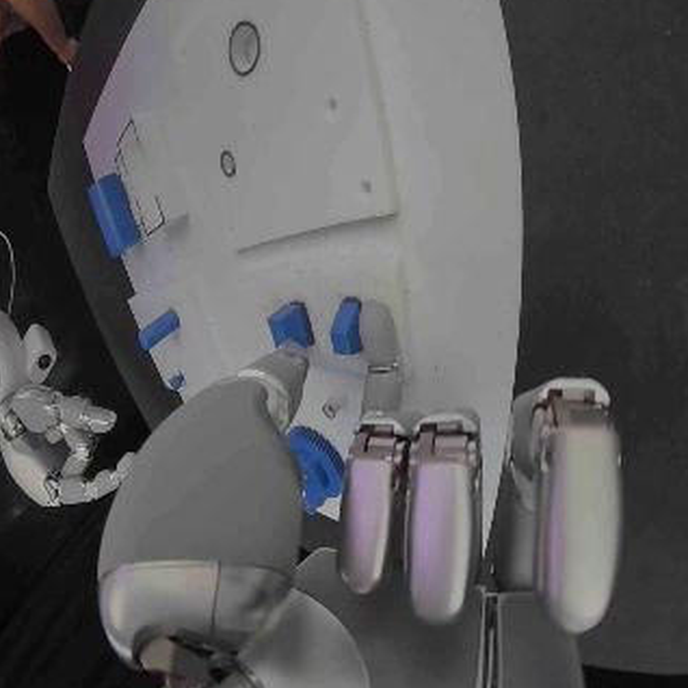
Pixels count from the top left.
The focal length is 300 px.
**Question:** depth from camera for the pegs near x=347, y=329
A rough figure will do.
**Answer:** 13 cm.

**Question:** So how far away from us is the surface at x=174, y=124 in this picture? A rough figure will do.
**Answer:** 16 cm.

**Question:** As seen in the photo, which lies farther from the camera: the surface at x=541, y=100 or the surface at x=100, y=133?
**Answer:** The surface at x=100, y=133.

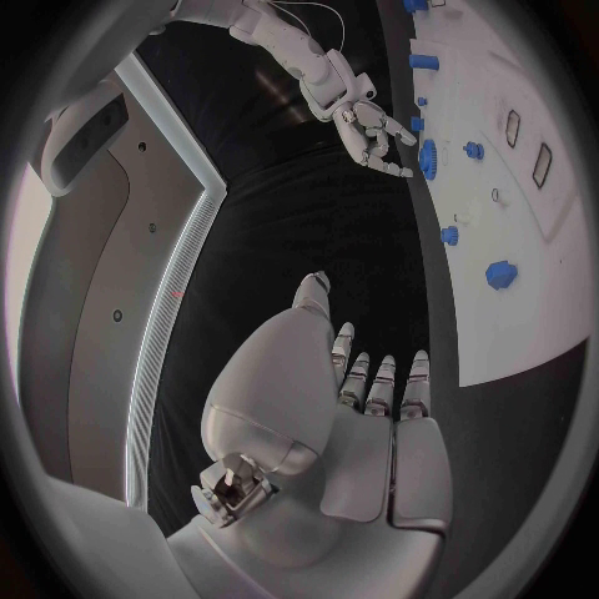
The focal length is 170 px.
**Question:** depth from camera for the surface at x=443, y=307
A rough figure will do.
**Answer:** 21 cm.

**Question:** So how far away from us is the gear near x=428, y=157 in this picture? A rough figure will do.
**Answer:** 20 cm.

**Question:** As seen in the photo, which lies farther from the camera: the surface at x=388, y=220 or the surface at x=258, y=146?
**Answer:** The surface at x=258, y=146.

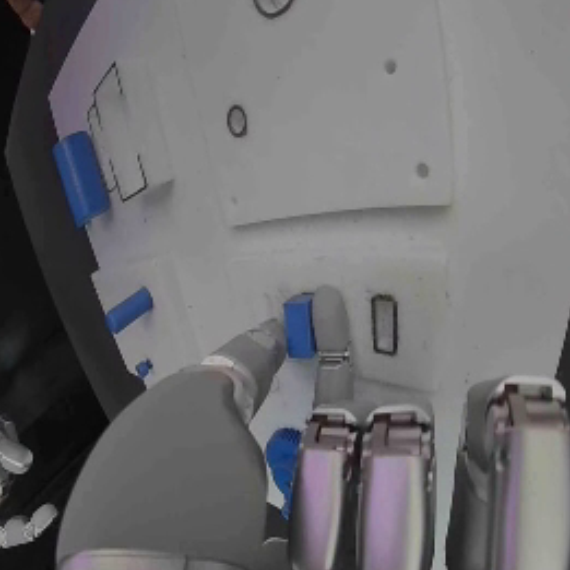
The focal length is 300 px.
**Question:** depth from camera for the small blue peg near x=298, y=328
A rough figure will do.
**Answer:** 13 cm.

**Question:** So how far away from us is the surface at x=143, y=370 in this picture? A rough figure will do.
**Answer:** 25 cm.

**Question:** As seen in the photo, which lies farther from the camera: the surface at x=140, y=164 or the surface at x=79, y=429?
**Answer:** The surface at x=79, y=429.

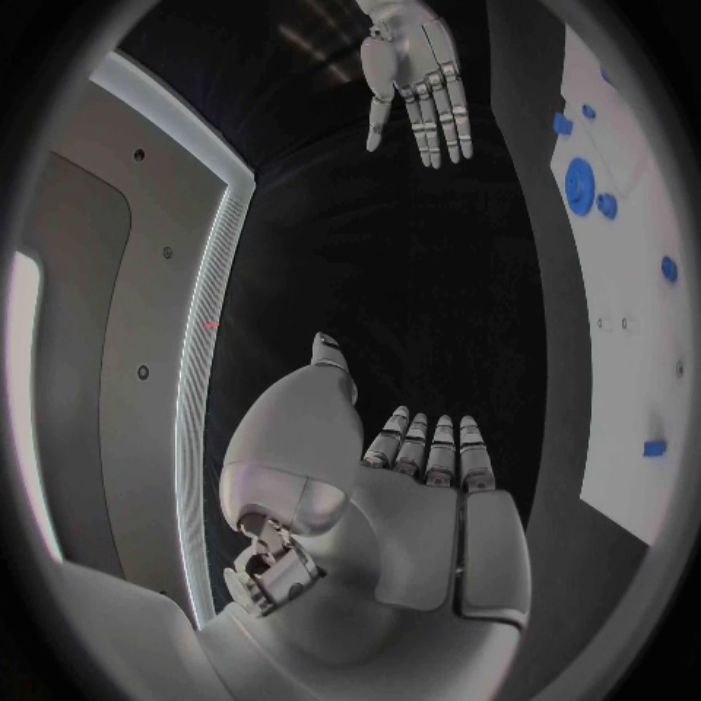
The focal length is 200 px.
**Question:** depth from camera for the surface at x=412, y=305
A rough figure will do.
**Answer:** 59 cm.

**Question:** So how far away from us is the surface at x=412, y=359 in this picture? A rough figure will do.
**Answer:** 56 cm.

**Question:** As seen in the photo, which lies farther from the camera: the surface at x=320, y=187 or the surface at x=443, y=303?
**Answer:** The surface at x=320, y=187.

